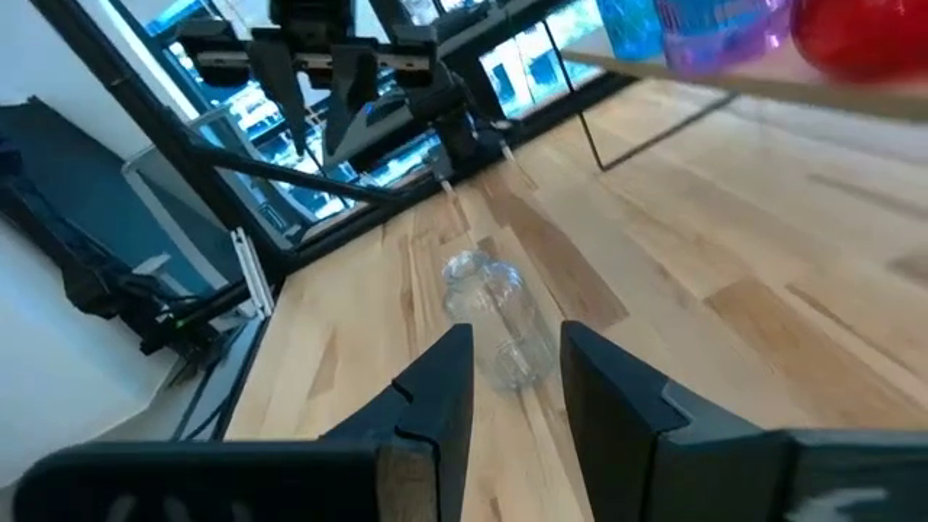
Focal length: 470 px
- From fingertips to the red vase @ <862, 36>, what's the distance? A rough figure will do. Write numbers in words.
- Eighteen centimetres
